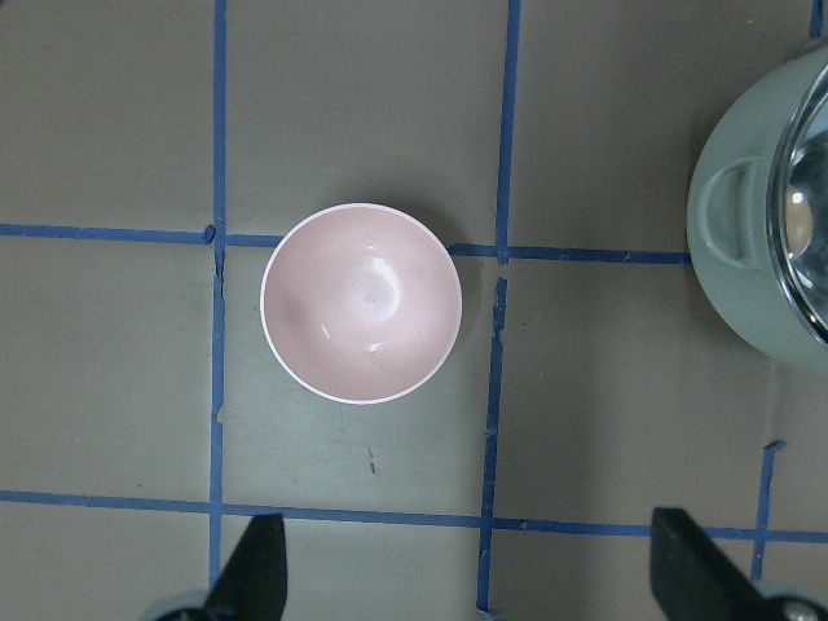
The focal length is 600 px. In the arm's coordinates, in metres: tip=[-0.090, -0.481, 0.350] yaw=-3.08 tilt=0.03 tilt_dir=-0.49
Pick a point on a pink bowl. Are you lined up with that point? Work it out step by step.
Pink bowl: pixel (360, 303)
Going straight down, the gripper lands at: (444, 355)
Offset right in the image ≈ -0.070 m
Offset up in the image ≈ 0.035 m
Image right, in the arm's axes = (cos(yaw), sin(yaw)) = (cos(-3.08), sin(-3.08)) = (-0.998, -0.062)
Image up, in the arm's axes = (-sin(yaw), cos(yaw)) = (0.062, -0.998)
Move = offset right × image right + offset up × image up = -0.070 × (-0.998, -0.062) + 0.035 × (0.062, -0.998) = (0.072, -0.031) m
New position = tip + move = (-0.090, -0.481) + (0.072, -0.031) = (-0.018, -0.512) m
Distance to move = √(0.072² + (-0.031)²) = 0.078 m
Lined up (within 0.02 m)? 0.078 ≥ 0.02, so no
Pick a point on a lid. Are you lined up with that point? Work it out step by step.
Lid: pixel (797, 193)
Going straight down, the gripper lands at: (444, 355)
Offset right in the image ≈ 0.266 m
Offset up in the image ≈ 0.118 m
Image right, in the arm's axes = (cos(yaw), sin(yaw)) = (cos(-3.08), sin(-3.08)) = (-0.998, -0.062)
Image up, in the arm's axes = (-sin(yaw), cos(yaw)) = (0.062, -0.998)
Move = offset right × image right + offset up × image up = 0.266 × (-0.998, -0.062) + 0.118 × (0.062, -0.998) = (-0.258, -0.134) m
New position = tip + move = (-0.090, -0.481) + (-0.258, -0.134) = (-0.348, -0.615) m
Distance to move = √((-0.258)² + (-0.134)²) = 0.291 m
Lined up (within 0.02 m)? 0.291 ≥ 0.02, so no
